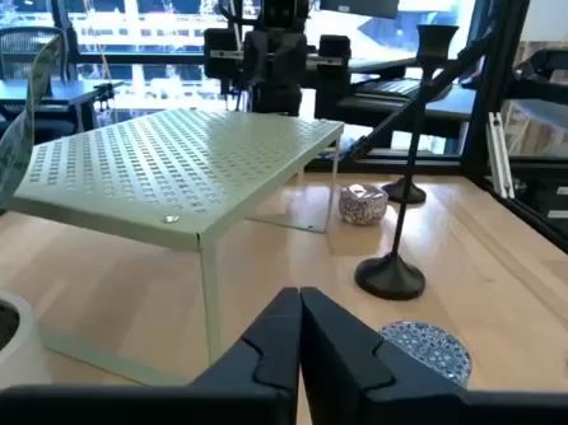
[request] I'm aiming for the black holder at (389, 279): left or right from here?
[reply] right
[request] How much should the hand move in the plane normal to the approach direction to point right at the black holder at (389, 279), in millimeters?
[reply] right: 117 millimeters; down: 126 millimeters
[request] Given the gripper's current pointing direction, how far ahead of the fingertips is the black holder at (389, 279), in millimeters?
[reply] about 270 millimeters
